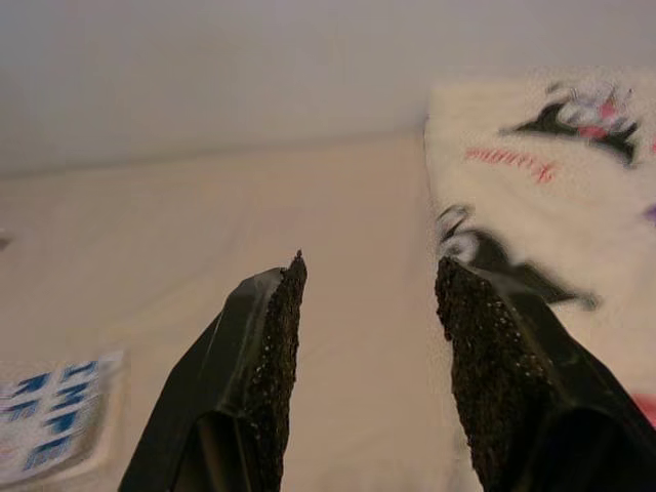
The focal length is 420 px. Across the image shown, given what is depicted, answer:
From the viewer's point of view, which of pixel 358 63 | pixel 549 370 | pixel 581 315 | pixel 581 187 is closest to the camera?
pixel 549 370

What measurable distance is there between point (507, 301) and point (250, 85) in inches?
34.63

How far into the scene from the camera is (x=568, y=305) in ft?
1.401

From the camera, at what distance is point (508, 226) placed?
536 millimetres

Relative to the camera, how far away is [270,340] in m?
0.072

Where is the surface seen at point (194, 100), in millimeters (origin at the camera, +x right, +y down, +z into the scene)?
(-281, -299, 888)

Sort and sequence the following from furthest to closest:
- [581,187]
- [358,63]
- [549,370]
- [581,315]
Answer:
[358,63] → [581,187] → [581,315] → [549,370]

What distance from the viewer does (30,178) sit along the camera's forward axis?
0.980 m

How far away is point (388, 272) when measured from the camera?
0.576 m

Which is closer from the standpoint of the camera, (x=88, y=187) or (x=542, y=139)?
(x=542, y=139)

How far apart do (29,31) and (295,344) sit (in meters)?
1.037

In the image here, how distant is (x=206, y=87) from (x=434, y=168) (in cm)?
50.0

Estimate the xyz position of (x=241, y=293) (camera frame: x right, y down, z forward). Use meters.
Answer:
(-0.016, 0.010, 0.081)

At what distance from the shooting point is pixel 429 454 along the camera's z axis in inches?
15.23

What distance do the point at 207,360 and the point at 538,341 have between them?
5.3 centimetres

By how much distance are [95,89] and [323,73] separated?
19.07 inches

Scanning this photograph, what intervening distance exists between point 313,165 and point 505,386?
797mm

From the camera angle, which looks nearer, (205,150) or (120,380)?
(120,380)

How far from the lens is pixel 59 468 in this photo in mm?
437

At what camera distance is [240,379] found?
62 millimetres

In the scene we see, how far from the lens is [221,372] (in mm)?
64

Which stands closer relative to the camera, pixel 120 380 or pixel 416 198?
pixel 120 380

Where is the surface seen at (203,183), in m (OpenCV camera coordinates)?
(-0.249, -0.117, 0.848)
